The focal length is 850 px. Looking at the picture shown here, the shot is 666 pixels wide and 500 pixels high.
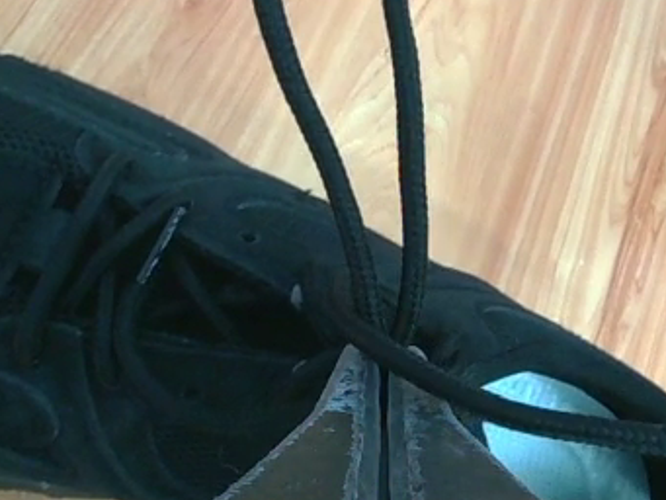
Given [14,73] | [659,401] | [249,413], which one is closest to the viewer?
[249,413]

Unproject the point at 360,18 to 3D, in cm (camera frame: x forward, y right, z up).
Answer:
(30.3, 1.0, 8.3)

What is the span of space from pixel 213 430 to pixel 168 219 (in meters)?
0.043

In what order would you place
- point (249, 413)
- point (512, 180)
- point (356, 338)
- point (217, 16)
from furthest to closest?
point (512, 180), point (217, 16), point (249, 413), point (356, 338)

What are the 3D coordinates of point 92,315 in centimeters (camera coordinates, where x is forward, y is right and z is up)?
(16.5, -4.6, -1.3)

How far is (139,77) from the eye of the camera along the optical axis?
261 mm

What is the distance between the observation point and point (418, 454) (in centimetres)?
9.4

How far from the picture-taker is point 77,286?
0.538ft

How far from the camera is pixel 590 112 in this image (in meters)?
0.350

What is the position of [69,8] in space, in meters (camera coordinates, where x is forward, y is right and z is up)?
(0.255, -0.077, 0.071)

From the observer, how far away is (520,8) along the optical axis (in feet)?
1.123

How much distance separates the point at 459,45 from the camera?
12.74 inches

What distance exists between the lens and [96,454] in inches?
6.65

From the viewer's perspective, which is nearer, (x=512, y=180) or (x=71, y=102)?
(x=71, y=102)

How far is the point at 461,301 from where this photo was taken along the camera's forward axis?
194 mm

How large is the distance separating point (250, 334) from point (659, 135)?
265mm

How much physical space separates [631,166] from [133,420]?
0.263m

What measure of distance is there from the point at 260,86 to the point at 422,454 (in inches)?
8.00

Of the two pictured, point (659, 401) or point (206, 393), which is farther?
point (659, 401)

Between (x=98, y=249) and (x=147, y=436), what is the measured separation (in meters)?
0.037

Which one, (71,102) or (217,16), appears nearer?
(71,102)

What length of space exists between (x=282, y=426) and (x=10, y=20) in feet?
0.503

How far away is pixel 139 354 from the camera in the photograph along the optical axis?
0.164 metres
